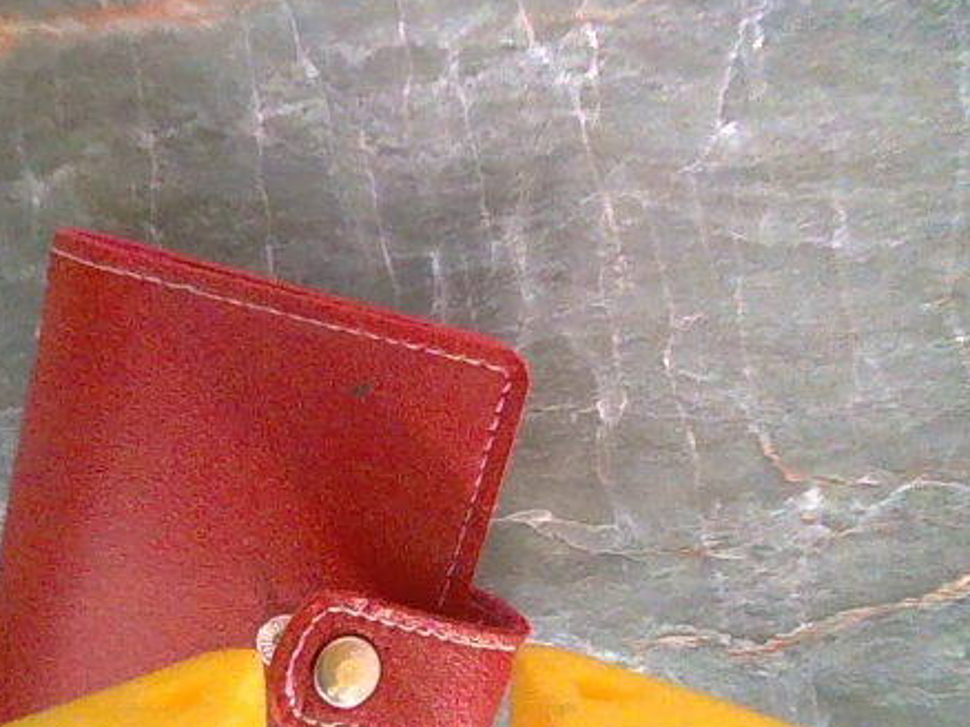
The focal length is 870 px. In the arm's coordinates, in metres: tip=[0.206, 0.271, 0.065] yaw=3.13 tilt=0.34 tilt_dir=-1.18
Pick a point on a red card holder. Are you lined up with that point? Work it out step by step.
Red card holder: pixel (249, 451)
Where the gripper would land: (419, 564)
Offset right in the image ≈ -0.024 m
Offset up in the image ≈ 0.017 m
Image right, in the arm's axes = (cos(yaw), sin(yaw)) = (cos(3.13), sin(3.13)) = (-1.000, 0.012)
Image up, in the arm's axes = (-sin(yaw), cos(yaw)) = (-0.012, -1.000)
Move = offset right · image right + offset up · image up = -0.024 · (-1.000, 0.012) + 0.017 · (-0.012, -1.000) = (0.024, -0.017) m
New position = tip + move = (0.206, 0.271) + (0.024, -0.017) = (0.230, 0.254) m
Length of the move = √(0.024² + (-0.017)²) = 0.029 m
Lined up (within 0.02 m)? 0.029 ≥ 0.02, so no
